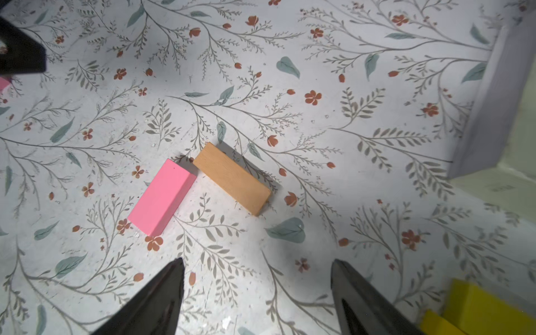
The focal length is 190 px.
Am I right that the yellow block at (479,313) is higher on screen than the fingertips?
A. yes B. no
B.
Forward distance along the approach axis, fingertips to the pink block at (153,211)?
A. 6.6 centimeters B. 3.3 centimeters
A.
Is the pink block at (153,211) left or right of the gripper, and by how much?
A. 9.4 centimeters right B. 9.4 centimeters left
B.
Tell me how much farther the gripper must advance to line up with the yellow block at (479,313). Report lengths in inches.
0.3 inches.
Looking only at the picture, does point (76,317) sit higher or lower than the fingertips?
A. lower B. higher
A.
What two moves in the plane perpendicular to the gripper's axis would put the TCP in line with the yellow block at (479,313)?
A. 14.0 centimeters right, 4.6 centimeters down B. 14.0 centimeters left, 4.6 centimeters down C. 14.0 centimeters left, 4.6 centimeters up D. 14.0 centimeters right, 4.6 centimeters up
A.
